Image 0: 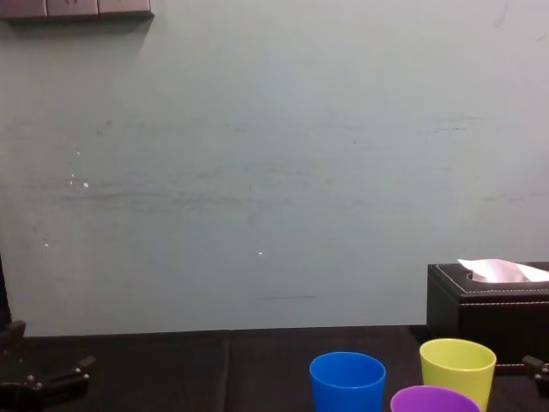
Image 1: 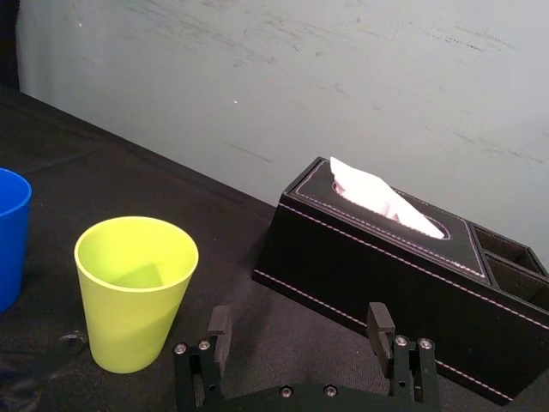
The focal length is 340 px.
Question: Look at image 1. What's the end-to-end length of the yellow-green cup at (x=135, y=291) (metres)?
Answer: Roughly 0.094 m

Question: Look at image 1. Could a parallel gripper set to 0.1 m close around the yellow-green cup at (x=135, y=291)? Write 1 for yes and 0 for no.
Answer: 1

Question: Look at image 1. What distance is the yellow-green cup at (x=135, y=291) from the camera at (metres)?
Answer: Roughly 0.161 m

